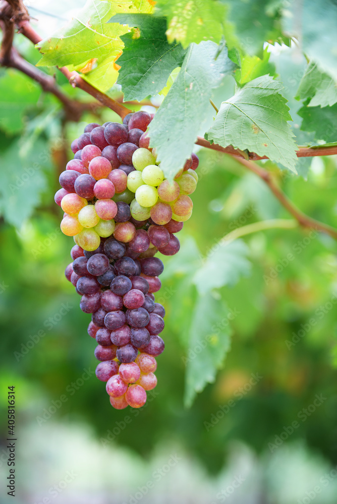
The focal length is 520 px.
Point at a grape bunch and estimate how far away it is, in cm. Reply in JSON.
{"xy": [123, 246], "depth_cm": 41.6}
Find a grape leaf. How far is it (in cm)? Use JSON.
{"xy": [187, 105], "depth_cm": 38.2}
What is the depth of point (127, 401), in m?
0.399
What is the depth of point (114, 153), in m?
0.416
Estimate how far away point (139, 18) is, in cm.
41.2
